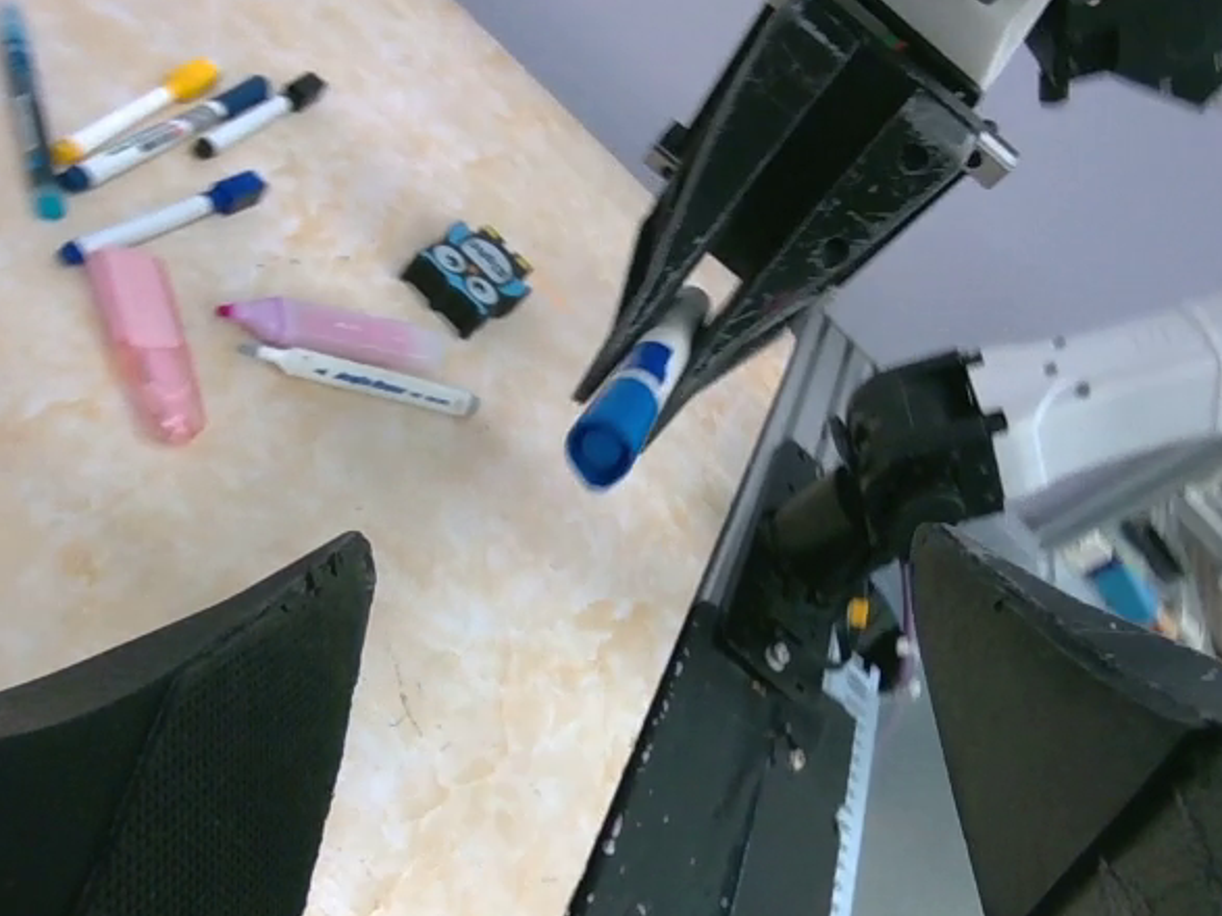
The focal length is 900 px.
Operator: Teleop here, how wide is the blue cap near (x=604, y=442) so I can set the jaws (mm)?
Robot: 14 millimetres
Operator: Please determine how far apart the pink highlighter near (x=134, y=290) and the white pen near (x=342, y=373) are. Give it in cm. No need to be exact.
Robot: 9 centimetres
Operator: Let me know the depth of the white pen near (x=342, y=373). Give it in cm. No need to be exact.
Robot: 39 centimetres
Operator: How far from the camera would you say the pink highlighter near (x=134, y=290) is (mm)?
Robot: 342 millimetres
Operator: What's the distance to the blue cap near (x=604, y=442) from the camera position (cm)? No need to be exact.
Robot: 19 centimetres
